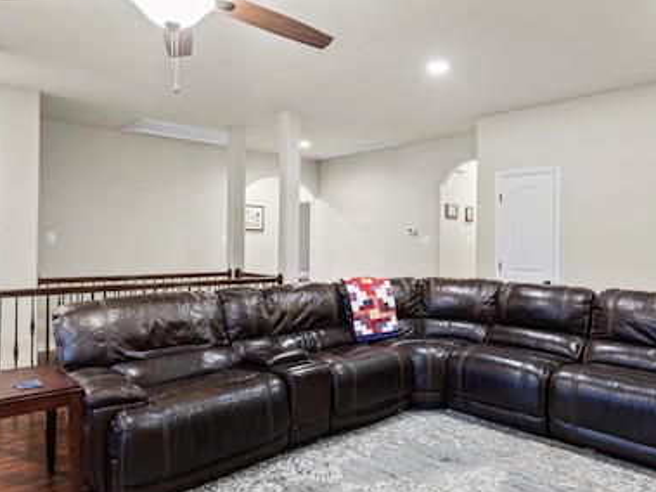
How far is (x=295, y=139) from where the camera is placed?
18.8 ft

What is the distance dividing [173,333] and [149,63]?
87.5 inches

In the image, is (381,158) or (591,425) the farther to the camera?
(381,158)

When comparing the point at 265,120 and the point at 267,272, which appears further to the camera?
the point at 267,272

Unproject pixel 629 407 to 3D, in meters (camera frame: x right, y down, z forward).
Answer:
(1.79, 0.96, 2.93)

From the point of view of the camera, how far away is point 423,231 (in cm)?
736

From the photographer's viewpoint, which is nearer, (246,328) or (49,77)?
(246,328)

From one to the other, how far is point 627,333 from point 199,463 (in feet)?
9.49

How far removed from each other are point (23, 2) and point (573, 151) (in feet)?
15.0

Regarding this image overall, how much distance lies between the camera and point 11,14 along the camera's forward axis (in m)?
3.35

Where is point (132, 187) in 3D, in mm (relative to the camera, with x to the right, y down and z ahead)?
(-2579, -783, 7063)

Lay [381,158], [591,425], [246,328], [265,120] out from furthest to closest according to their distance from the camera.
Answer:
[381,158] → [265,120] → [246,328] → [591,425]

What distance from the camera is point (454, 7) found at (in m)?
2.97

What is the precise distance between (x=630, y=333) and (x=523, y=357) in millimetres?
760

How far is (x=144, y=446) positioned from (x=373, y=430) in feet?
5.26

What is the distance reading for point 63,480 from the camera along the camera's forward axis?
2976 mm

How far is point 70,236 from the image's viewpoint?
6601 mm

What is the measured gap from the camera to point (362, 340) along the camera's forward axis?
4.27 meters

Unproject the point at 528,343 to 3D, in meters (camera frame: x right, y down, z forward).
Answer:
(1.57, 0.76, 3.91)

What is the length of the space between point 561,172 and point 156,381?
4094 mm

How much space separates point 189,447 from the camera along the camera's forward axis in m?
2.71

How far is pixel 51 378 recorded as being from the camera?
9.22 feet

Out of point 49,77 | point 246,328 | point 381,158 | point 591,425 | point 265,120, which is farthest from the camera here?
point 381,158
